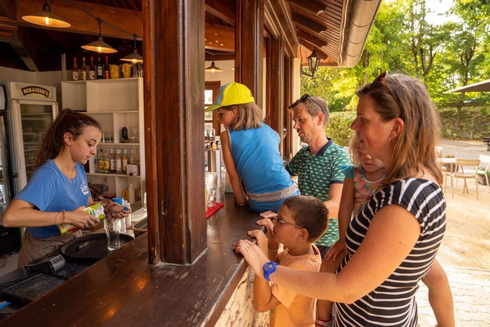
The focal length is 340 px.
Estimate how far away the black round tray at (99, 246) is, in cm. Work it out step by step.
Edges: (61, 254), (133, 238)
Real span ≈ 36.9 cm
Span in pixels = √((133 − 61)² + (254 − 238)²) = 74 px
Distance = focal length × real span / span in pixels = 340 × 36.9 / 74 = 169.5 cm
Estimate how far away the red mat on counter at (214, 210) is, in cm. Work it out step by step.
Edges: (205, 217), (223, 203)
Real span ≈ 13.5 cm
Span in pixels = √((223 − 205)² + (217 − 203)²) = 23 px
Distance = focal length × real span / span in pixels = 340 × 13.5 / 23 = 199.6 cm
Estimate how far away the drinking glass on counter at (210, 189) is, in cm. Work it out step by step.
Edges: (211, 172), (211, 206)
Real span ≈ 21.4 cm
Span in pixels = 206 − 172 = 34 px
Distance = focal length × real span / span in pixels = 340 × 21.4 / 34 = 214.0 cm
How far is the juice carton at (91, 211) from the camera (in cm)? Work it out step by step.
Edges: (58, 228), (104, 209)
Real span ≈ 27.9 cm
Span in pixels = √((104 − 58)² + (228 − 209)²) = 50 px
Distance = focal length × real span / span in pixels = 340 × 27.9 / 50 = 189.7 cm
